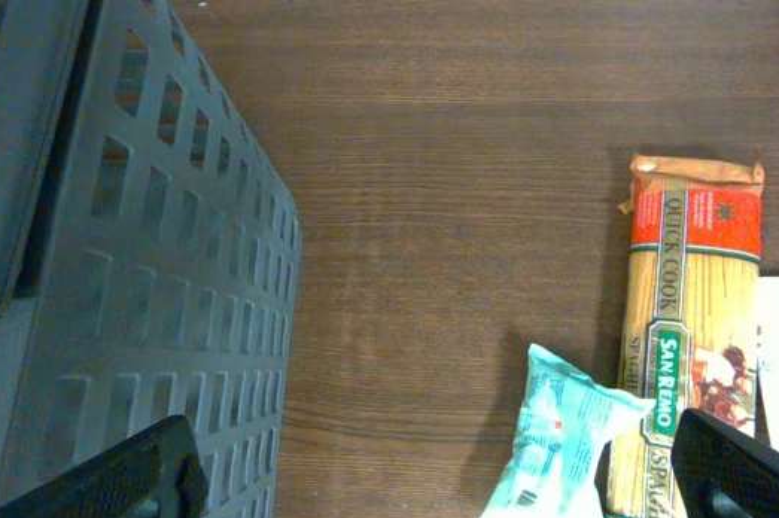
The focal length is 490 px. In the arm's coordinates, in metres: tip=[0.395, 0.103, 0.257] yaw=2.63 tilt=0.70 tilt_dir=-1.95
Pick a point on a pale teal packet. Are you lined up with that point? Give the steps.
Pale teal packet: at (577, 414)
Where the gripper would land if it went straight down: (473, 399)
Error right in the image ≈ 0.067 m
Error up in the image ≈ -0.007 m
Image right, in the arm's axes = (cos(yaw), sin(yaw)) = (cos(2.63), sin(2.63)) = (-0.872, 0.490)
Image up, in the arm's axes = (-sin(yaw), cos(yaw)) = (-0.490, -0.872)
Move = error right · image right + error up · image up = 0.067 · (-0.872, 0.490) + (-0.007) · (-0.490, -0.872) = (-0.055, 0.039) m
Target = tip + move = (0.395, 0.103) + (-0.055, 0.039) = (0.340, 0.142) m
Length of the move = √((-0.055)² + 0.039²) = 0.067 m
Lined up (within 0.02 m)? 0.067 ≥ 0.02, so no
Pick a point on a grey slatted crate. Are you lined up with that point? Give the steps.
Grey slatted crate: at (157, 341)
Where the gripper would land if it went straight down: (473, 399)
Error right in the image ≈ -0.111 m
Error up in the image ≈ 0.025 m
Image right, in the arm's axes = (cos(yaw), sin(yaw)) = (cos(2.63), sin(2.63)) = (-0.872, 0.490)
Image up, in the arm's axes = (-sin(yaw), cos(yaw)) = (-0.490, -0.872)
Move = error right · image right + error up · image up = -0.111 · (-0.872, 0.490) + 0.025 · (-0.490, -0.872) = (0.085, -0.076) m
Target = tip + move = (0.395, 0.103) + (0.085, -0.076) = (0.480, 0.027) m
Length of the move = √(0.085² + (-0.076)²) = 0.114 m
Lined up (within 0.02 m)? 0.114 ≥ 0.02, so no
